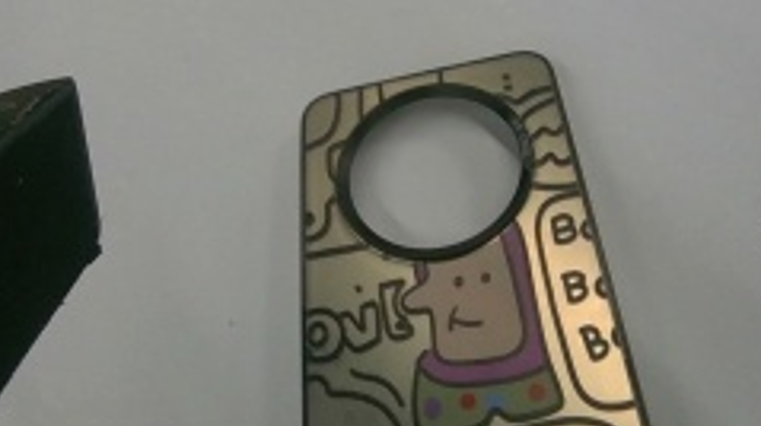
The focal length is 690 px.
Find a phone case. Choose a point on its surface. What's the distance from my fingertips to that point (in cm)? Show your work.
Where the fingertips would meet: pixel (438, 154), depth ≈ 11.2 cm
Phone case: pixel (472, 389), depth ≈ 16.0 cm
Forward = object depth - fingertip depth = 16.0 - 11.2 = 4.8 cm
Right of the fingertips ≈ 1.2 cm
Down from the fingertips ≈ 5.7 cm
Distance = √(forward² + right² + down²) = √(4.8² + 1.2² + 5.7²) = 7.5 cm
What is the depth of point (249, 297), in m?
0.200
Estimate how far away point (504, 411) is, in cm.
15.6
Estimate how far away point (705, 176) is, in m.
0.185
